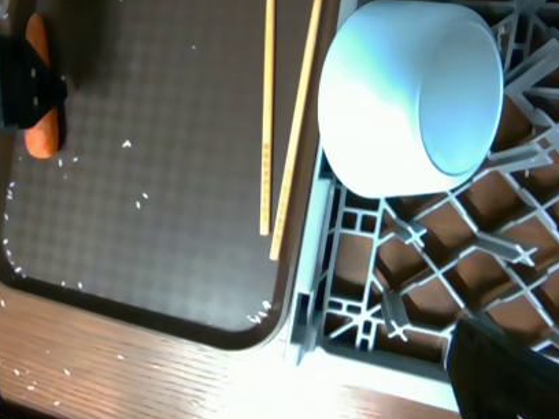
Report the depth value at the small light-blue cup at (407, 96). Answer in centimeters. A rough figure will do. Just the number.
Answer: 22
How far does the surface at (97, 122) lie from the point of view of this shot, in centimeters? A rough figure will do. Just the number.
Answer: 38
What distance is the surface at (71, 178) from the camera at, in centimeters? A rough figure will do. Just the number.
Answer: 39
